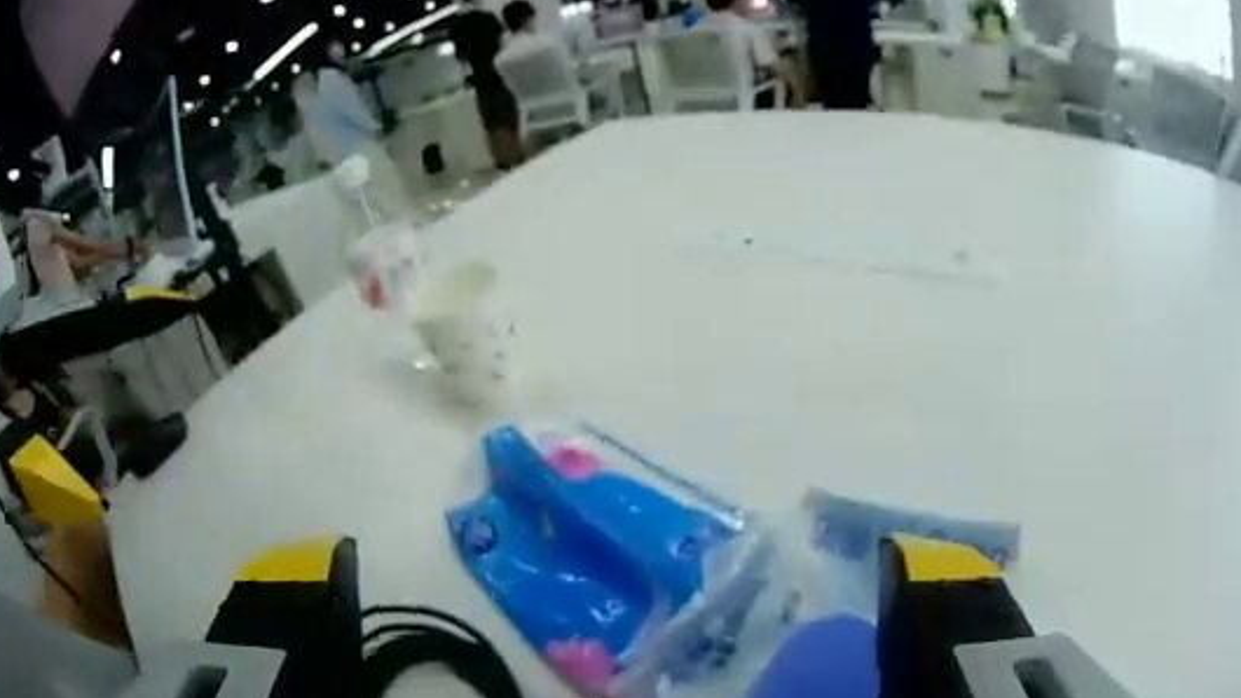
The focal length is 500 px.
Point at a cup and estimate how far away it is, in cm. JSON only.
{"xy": [460, 319], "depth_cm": 28.6}
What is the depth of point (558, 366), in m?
0.35
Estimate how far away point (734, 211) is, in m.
0.50
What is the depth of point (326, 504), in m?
0.27
